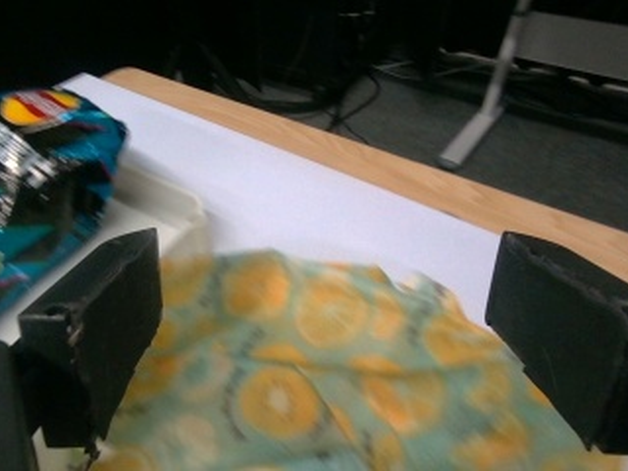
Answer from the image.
Find the cloth. Give the pixel, then the depth in cm.
Answer: (309, 362), 25.5 centimetres
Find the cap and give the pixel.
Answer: No cap in view, so I can't say.
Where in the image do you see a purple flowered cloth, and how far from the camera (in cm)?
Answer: I can't see the purple flowered cloth here.
